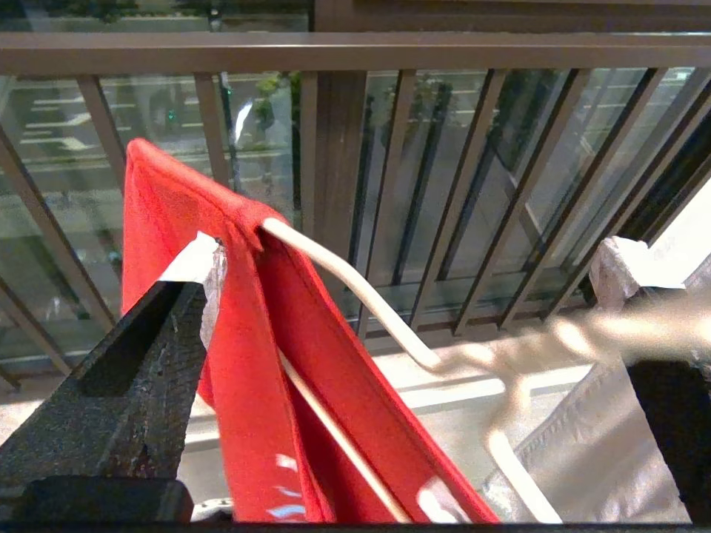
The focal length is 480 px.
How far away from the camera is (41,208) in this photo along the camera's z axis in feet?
2.278

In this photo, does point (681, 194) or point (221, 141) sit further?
point (681, 194)

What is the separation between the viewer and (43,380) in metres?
1.103

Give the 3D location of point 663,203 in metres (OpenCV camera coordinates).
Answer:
(0.667, -0.137, 1.001)

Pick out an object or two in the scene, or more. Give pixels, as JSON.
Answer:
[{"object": "garment", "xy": [282, 354]}, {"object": "hanger", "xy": [361, 287]}]

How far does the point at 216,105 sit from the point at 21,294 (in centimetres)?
56.3

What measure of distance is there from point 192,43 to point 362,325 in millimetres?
755

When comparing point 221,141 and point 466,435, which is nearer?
point 221,141

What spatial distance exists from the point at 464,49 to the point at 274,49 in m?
0.225

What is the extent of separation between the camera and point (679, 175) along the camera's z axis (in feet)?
3.097

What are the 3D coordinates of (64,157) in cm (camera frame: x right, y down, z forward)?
(-39.3, -14.8, 65.9)

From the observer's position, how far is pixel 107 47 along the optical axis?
466mm

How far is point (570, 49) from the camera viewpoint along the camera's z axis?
0.584 metres

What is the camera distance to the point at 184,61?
0.478 m

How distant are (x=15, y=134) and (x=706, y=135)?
112.6 centimetres

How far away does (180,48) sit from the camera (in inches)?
18.40

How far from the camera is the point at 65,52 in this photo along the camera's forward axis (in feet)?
1.541
